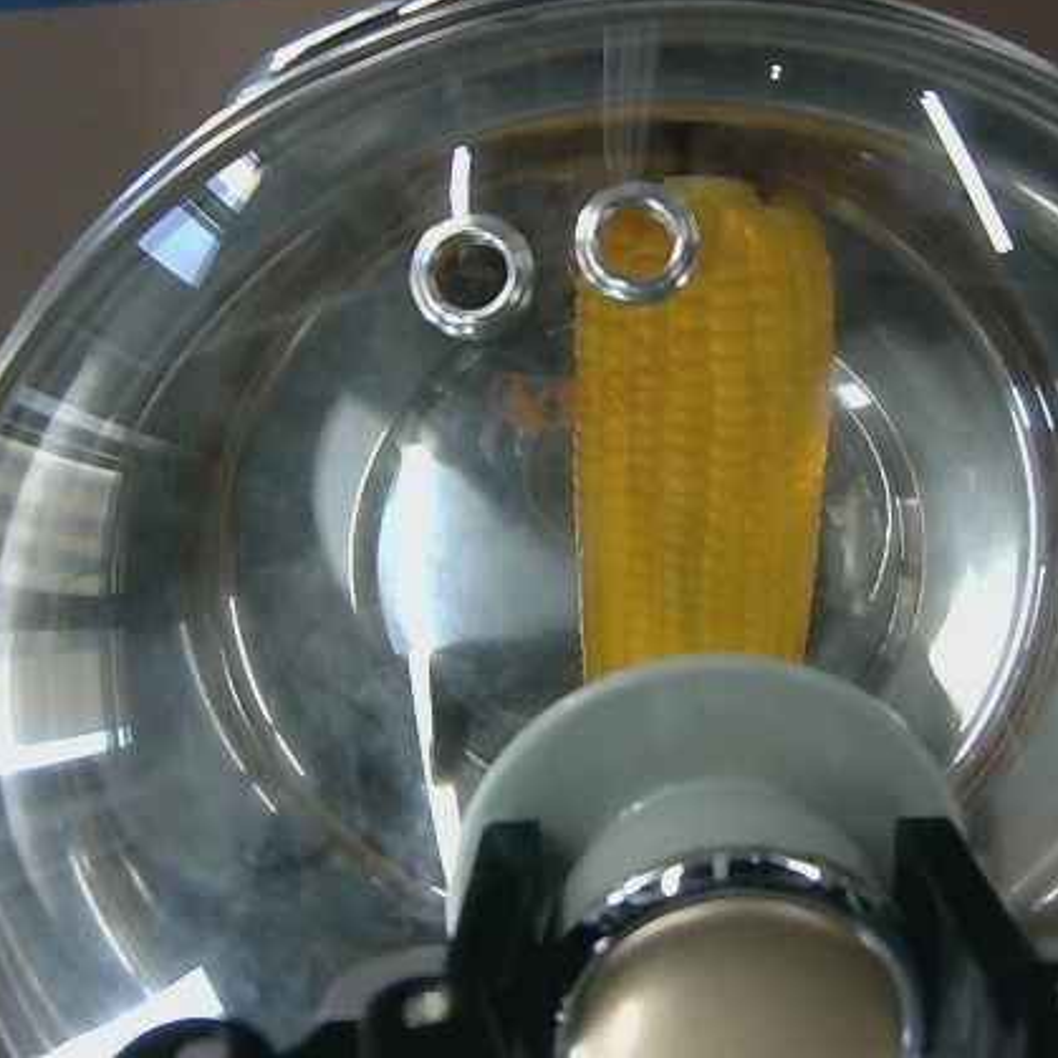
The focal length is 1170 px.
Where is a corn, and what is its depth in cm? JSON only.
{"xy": [698, 453], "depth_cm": 21.2}
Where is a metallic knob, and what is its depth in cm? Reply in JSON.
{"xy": [741, 996], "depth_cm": 12.4}
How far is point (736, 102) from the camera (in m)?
0.179
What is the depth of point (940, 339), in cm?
23.1
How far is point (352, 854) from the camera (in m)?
0.238
